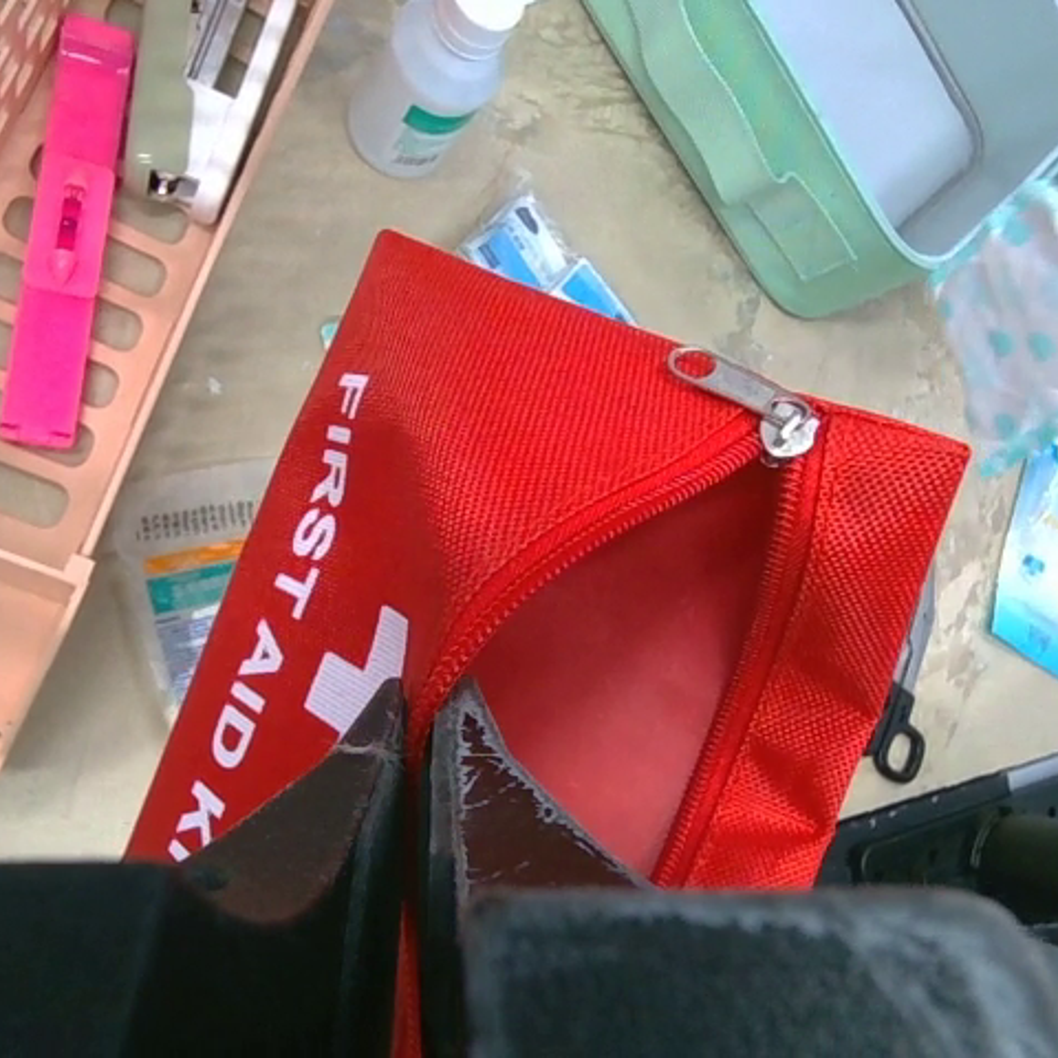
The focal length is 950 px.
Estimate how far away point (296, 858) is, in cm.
8.1
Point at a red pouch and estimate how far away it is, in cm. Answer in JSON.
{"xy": [530, 530], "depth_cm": 13.7}
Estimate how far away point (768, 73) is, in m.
0.415
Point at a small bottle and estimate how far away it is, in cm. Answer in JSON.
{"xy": [433, 78], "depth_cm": 34.8}
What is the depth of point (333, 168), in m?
0.401
